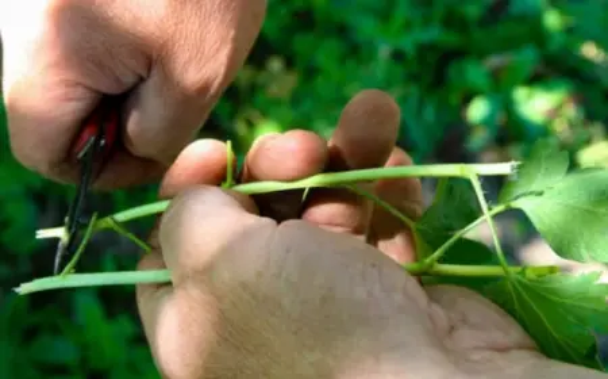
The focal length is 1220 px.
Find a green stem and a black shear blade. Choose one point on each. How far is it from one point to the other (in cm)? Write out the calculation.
Green stem: at (165, 275), depth: about 41.1 cm
Black shear blade: at (79, 201), depth: about 44.8 cm
Gap in the image plane: about 4.4 cm
Depth gap = 44.8 - 41.1 = 3.7 cm
Total distance = sqrt(gap in the image plane^2 + depth gap^2) = sqrt(4.4^2 + 3.7^2) = 5.7 cm
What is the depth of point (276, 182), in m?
0.437
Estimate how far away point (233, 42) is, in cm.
46.2
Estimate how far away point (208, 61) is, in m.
0.460
